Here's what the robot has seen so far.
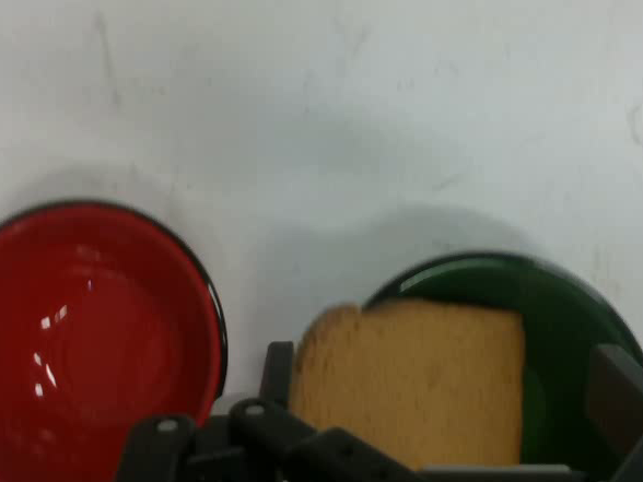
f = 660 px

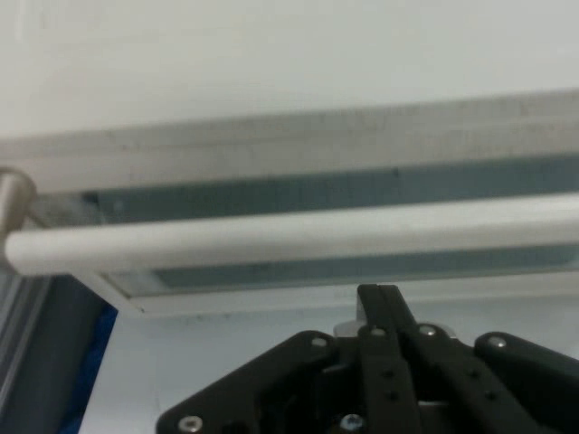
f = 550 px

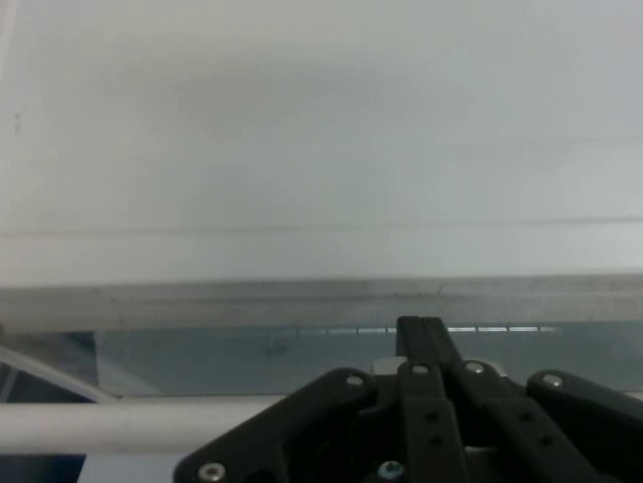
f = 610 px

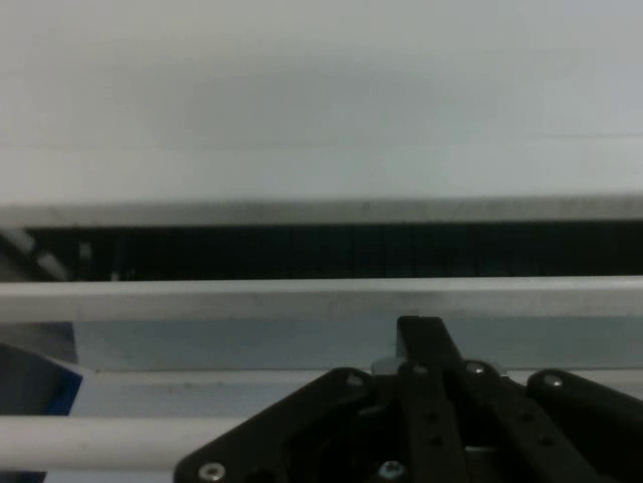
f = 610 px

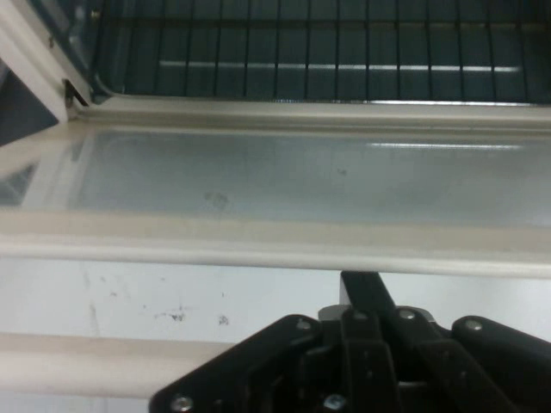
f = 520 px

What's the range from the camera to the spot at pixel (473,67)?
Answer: 0.394 metres
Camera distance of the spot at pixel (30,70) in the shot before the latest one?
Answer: 0.212 metres
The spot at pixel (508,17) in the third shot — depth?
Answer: 0.259 metres
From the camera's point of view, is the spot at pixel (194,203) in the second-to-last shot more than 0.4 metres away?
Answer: no
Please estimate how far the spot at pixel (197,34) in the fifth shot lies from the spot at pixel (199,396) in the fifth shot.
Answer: 0.349 metres
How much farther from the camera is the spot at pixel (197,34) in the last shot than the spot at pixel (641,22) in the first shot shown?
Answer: 0.116 metres
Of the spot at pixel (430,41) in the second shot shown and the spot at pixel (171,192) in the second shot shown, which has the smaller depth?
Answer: the spot at pixel (430,41) in the second shot shown
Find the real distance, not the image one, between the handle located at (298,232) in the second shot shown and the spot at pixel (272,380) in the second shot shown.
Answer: 0.127 metres
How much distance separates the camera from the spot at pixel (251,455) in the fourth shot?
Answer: 0.104 metres
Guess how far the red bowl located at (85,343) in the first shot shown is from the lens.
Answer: 0.274 metres
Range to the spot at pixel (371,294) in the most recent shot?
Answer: 0.154 metres
